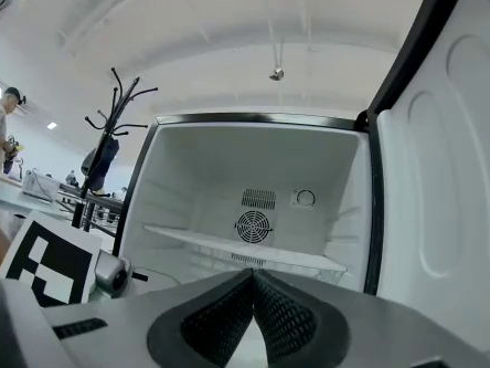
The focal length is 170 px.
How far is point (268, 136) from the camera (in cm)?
29.8
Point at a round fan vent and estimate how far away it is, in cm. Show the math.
Location: (253, 225)
Edges: (243, 213), (262, 241)
Apparent size = √((262 - 243)² + (241 - 213)²) = 34 px
True size ≈ 8.9 cm
Depth = focal length · true size / apparent size = 170 · 8.9 / 34 = 44.5 cm
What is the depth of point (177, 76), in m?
3.150
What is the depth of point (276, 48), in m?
2.310
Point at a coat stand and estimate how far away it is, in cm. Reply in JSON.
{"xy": [120, 105], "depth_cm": 92.9}
